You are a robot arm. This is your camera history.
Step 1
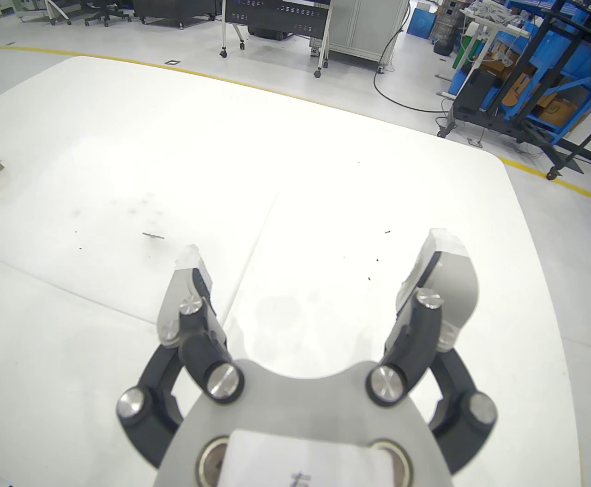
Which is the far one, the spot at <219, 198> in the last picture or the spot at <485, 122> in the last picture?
the spot at <485, 122> in the last picture
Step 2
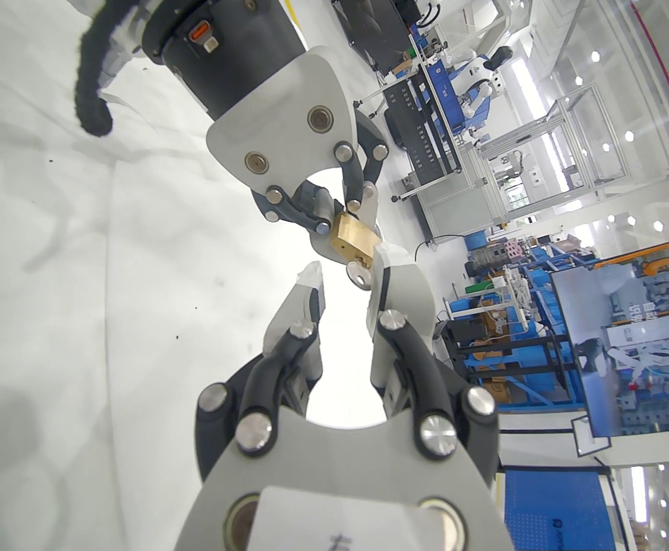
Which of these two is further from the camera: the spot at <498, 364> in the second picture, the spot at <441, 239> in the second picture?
the spot at <441, 239> in the second picture
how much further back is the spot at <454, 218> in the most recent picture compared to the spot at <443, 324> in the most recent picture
roughly 75.6 centimeters
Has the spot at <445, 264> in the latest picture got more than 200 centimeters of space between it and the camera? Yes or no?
yes
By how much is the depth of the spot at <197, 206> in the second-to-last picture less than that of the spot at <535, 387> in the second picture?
197.2 centimeters
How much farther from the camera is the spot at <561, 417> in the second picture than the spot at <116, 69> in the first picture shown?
167.0 centimeters
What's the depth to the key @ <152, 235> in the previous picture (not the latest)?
roughly 23.4 centimeters
